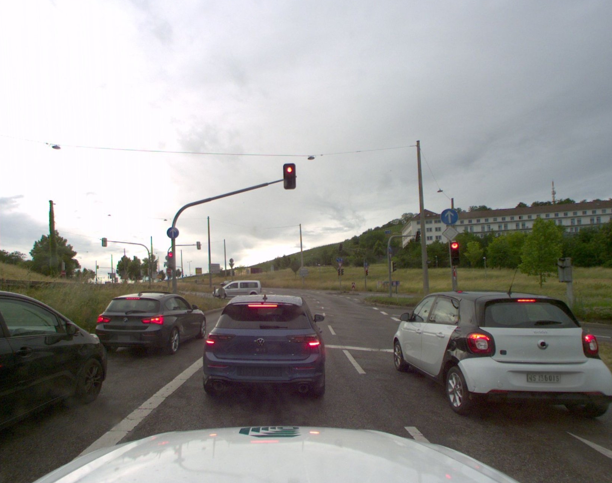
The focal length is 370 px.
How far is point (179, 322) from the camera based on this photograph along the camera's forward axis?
28.4 feet

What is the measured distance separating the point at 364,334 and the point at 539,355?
26.9ft

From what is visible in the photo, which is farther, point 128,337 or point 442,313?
point 128,337

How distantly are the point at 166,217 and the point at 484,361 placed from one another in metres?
16.1

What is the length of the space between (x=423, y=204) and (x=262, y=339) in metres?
26.5

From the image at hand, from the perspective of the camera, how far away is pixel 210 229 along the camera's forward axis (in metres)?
58.2

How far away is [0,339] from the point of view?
3.09 metres

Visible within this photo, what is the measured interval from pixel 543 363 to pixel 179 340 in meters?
7.22

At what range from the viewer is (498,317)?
15.6ft

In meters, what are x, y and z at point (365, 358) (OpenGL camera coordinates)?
(1.27, -2.55, -7.99)

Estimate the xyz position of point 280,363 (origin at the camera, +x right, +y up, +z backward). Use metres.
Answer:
(-0.36, -1.57, -4.61)

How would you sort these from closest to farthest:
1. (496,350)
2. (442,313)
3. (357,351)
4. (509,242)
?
1. (496,350)
2. (442,313)
3. (357,351)
4. (509,242)

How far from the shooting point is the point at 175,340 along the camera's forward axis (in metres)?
8.32

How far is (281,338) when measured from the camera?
465cm

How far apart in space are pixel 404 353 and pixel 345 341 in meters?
3.98

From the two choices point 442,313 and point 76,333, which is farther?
point 442,313

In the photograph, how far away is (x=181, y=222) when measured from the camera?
58.6 feet

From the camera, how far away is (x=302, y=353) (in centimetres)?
470

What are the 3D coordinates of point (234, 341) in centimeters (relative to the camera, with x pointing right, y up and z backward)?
(-96, -130, -464)

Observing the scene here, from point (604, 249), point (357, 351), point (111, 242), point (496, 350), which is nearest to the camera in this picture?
point (496, 350)

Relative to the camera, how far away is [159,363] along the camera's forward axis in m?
7.06

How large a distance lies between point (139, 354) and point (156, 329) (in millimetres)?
720

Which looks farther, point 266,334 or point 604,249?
point 604,249
